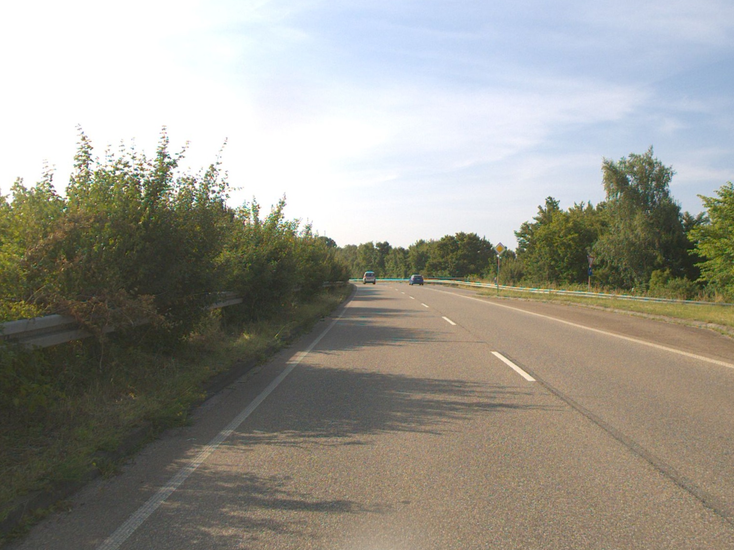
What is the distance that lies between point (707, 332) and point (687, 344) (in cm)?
379

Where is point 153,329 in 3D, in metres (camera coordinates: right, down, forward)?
(-2.91, 0.70, 10.72)

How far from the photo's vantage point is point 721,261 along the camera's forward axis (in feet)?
89.6

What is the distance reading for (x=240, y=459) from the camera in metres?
6.37

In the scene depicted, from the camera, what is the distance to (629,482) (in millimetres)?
5590

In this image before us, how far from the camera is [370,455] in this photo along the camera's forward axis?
6402mm

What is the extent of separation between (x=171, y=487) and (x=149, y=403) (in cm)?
237

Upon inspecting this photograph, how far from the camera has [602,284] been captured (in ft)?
200

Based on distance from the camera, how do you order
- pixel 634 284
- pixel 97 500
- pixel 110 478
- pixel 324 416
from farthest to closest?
pixel 634 284, pixel 324 416, pixel 110 478, pixel 97 500

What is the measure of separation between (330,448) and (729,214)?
25.9 meters

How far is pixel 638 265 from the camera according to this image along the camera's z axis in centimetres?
5687

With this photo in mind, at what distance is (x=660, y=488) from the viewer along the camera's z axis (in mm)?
5412

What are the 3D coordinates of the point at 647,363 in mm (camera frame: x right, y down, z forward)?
(4688, 1416, 12736)

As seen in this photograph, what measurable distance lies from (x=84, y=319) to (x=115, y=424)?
1.70 metres

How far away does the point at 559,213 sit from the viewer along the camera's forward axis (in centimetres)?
6452

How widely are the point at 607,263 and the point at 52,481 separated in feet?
189

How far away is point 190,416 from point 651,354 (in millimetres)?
9312

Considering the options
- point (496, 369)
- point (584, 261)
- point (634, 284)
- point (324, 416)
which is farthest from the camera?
point (584, 261)

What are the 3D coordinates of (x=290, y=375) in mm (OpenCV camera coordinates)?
(-1110, 1389, 11370)

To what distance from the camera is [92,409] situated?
23.3ft

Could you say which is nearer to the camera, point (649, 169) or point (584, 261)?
point (649, 169)

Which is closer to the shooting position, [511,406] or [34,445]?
[34,445]

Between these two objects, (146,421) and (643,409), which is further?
(643,409)
